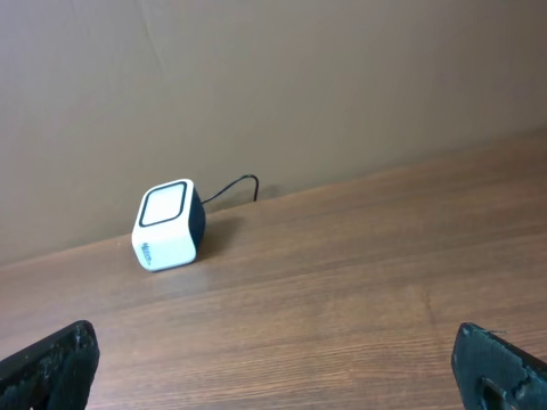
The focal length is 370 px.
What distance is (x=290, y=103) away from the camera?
1.972 feet

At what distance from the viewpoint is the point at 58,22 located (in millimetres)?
570

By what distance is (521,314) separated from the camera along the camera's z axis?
29.5cm

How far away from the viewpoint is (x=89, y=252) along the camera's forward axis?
68.5 centimetres

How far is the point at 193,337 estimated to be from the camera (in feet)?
1.283

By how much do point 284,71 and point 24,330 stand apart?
1.749 feet

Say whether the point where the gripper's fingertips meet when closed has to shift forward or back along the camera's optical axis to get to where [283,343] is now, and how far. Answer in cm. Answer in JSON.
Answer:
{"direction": "forward", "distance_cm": 25.2}

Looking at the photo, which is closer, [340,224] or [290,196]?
[340,224]

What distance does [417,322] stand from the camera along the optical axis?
319 mm

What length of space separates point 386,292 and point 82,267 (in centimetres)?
52.0

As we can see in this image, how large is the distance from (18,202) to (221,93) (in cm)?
45.9

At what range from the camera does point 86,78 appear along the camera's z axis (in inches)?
23.82

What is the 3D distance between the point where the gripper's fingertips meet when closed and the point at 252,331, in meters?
0.294

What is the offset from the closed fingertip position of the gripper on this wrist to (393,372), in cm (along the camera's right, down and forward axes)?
(9.3, 9.6, 19.0)

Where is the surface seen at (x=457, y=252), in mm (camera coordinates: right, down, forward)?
(192, 49, 383)

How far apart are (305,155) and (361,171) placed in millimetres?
101

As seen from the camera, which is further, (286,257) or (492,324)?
(286,257)

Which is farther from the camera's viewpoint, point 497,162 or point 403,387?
point 497,162

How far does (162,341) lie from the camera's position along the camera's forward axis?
1.313ft

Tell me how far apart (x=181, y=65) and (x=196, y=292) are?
0.357 m

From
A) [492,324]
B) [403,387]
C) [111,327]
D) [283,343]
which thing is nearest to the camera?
[403,387]

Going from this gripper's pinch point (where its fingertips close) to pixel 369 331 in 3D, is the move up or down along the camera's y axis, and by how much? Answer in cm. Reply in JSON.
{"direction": "down", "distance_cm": 7.8}

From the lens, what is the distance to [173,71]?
23.33 inches

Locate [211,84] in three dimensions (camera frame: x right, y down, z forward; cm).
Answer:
(-10.0, -19.5, 59.7)

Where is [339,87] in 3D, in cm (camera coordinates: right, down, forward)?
(10.4, -18.7, 58.4)

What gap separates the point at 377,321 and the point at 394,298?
1.30 inches

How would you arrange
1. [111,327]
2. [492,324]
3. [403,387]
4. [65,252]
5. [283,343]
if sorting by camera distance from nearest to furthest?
[403,387], [492,324], [283,343], [111,327], [65,252]
